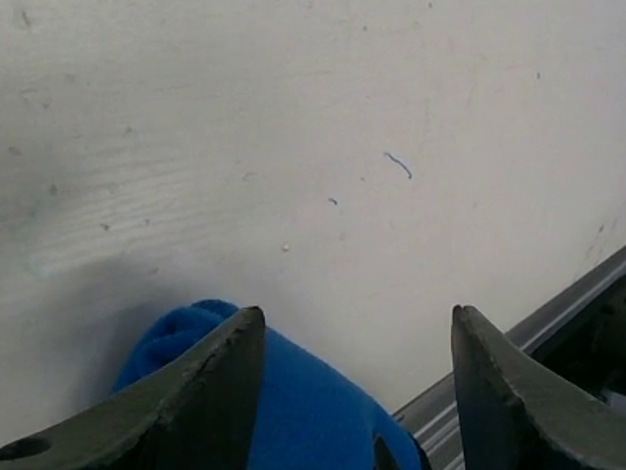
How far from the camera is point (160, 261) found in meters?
0.225

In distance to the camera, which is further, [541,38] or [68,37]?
[541,38]

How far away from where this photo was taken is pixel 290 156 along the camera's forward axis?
0.252 m

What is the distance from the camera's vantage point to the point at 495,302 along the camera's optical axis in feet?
1.258

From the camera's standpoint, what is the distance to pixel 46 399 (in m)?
0.209

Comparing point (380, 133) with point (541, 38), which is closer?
point (380, 133)

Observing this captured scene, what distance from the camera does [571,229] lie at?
0.434 metres

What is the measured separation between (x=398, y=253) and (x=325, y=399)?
11.2 cm

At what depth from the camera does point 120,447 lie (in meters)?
0.074

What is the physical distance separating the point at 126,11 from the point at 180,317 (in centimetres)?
9.9

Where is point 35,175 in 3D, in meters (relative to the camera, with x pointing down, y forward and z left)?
(-0.018, 0.192, 0.081)

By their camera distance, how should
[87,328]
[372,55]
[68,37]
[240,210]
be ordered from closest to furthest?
[68,37] → [87,328] → [240,210] → [372,55]

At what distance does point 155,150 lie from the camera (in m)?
0.215

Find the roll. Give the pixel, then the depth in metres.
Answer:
(298,402), 0.205 metres

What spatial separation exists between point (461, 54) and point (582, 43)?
5.49 inches

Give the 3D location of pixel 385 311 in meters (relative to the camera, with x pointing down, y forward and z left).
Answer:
(0.039, 0.311, -0.037)

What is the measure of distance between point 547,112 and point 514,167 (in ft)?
0.161

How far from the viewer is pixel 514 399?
0.085 metres
